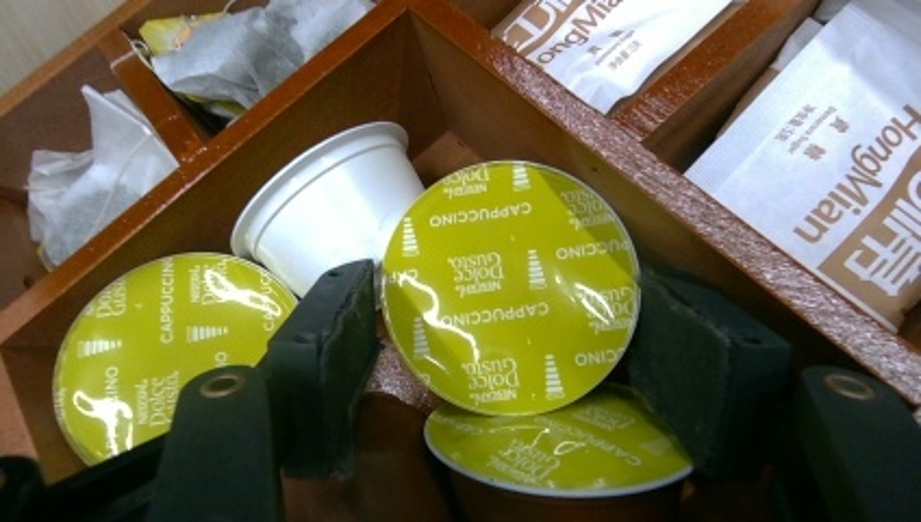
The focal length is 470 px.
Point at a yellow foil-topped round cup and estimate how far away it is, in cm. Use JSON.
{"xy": [509, 266], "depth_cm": 9.8}
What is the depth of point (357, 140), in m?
0.10
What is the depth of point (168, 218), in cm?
10.7
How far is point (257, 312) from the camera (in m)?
0.11
